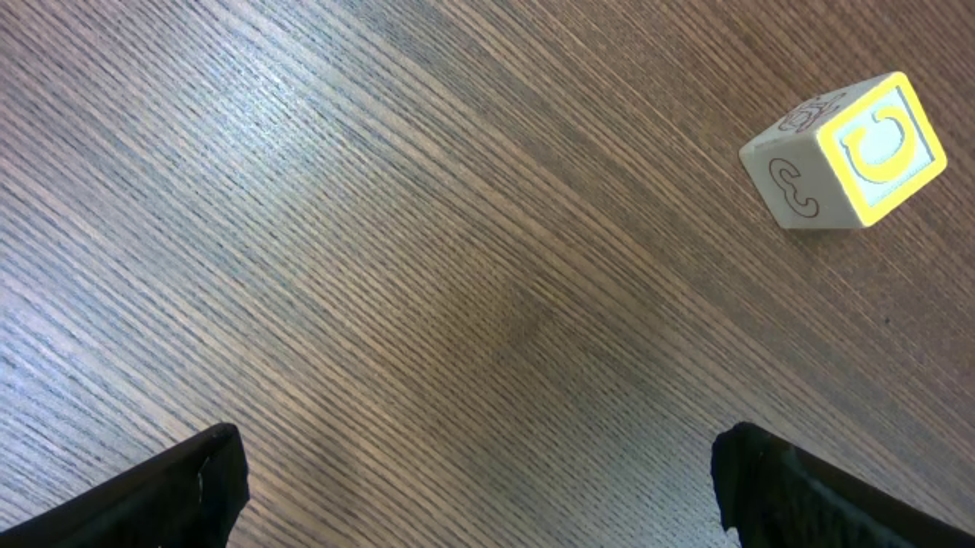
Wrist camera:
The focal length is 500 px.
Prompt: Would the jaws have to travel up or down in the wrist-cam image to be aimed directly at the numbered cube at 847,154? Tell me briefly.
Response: Up, in the camera frame.

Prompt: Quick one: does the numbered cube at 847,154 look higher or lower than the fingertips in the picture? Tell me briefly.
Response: In the picture, the numbered cube at 847,154 appears higher than the fingertips.

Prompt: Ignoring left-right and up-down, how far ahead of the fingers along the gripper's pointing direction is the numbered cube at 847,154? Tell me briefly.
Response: About 57 millimeters.

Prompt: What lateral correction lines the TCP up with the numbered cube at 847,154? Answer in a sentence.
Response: That's 93 millimeters to the right.

